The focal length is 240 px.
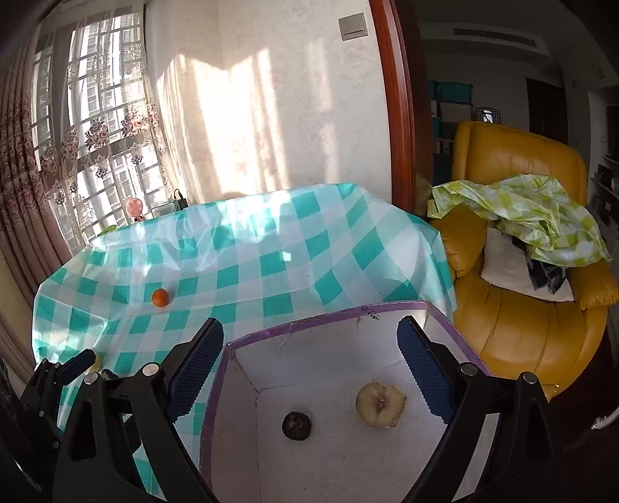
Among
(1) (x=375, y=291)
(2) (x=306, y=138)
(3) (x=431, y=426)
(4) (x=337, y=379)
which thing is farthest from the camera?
(2) (x=306, y=138)

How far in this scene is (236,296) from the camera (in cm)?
48.3

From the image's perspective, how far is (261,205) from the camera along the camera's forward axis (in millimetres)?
561

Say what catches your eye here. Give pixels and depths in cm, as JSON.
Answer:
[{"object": "pale apple-like fruit", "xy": [381, 403], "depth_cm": 23.2}]

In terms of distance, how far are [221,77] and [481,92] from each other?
3798 mm

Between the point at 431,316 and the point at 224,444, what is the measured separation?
0.261 m

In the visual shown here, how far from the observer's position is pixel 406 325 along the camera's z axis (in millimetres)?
103

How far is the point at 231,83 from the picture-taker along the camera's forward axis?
0.843 metres

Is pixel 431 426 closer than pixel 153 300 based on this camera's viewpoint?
Yes

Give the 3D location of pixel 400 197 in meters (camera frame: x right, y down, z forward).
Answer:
(0.259, -0.174, 0.645)

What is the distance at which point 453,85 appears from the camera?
96.19 inches

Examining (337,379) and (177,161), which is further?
(177,161)

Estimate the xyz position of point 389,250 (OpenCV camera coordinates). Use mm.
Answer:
(112, -9, 332)

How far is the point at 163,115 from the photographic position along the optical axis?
0.935 meters

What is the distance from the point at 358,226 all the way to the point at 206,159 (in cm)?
85.7

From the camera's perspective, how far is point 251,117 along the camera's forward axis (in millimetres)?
888

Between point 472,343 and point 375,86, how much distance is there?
815mm

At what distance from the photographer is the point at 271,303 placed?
457mm
